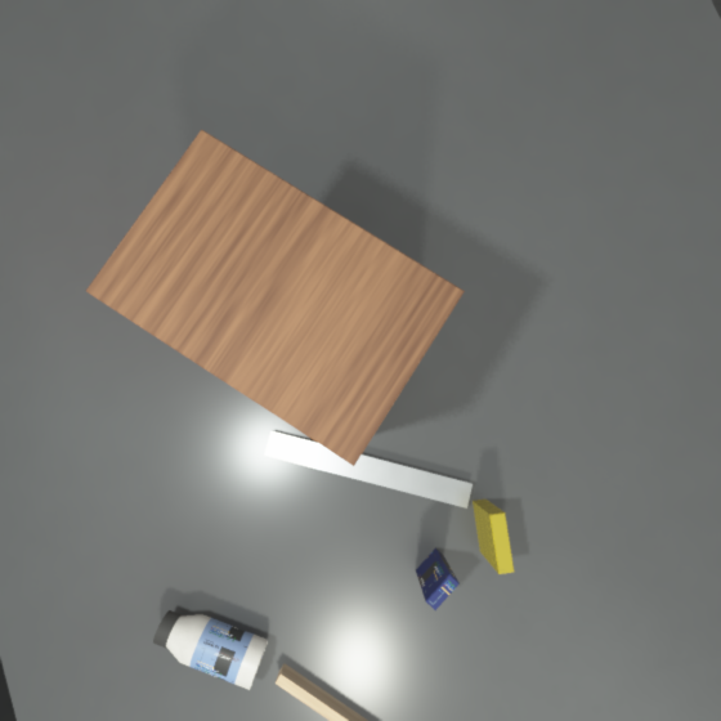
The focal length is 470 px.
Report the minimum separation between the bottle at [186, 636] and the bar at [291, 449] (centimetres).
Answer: 16.7 cm.
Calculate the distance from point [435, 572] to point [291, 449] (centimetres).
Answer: 18.3 cm.
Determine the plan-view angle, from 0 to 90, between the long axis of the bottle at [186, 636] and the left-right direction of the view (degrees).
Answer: 20 degrees.
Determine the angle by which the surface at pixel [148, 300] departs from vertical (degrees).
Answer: 90 degrees.
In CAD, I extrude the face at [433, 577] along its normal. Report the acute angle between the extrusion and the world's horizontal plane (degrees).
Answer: 0 degrees.
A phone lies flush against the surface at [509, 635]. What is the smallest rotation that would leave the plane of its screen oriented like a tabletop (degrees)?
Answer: 0 degrees.
